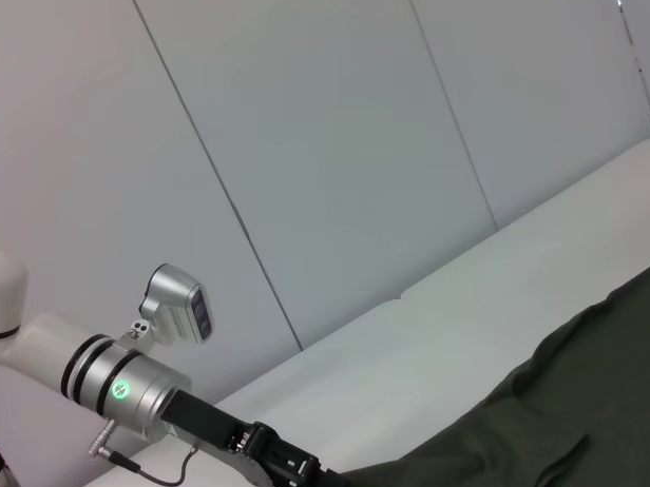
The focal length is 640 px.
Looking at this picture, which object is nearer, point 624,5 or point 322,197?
point 322,197

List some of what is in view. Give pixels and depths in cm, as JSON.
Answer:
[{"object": "green circular indicator light", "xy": [120, 389], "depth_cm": 49.4}]

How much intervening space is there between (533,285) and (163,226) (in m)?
0.488

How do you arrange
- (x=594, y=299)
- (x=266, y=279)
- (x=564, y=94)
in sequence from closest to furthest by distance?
(x=594, y=299) < (x=266, y=279) < (x=564, y=94)

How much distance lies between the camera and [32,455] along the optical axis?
0.849m

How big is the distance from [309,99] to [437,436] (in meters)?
0.555

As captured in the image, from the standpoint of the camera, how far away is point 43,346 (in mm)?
504

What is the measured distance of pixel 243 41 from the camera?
34.87 inches

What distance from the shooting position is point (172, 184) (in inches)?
34.25

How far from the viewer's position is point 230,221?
0.906 metres

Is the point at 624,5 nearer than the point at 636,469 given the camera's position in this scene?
No

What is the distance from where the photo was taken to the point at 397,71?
97.9 centimetres

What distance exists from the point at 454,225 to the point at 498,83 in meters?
0.242

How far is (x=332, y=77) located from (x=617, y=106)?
0.546 m

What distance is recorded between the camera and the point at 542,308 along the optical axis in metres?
0.710

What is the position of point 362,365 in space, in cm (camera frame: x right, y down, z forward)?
(4.6, 15.0, 78.8)

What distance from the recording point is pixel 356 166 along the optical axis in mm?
970

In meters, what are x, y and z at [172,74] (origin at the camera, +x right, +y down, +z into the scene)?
(-0.202, -0.225, 0.855)
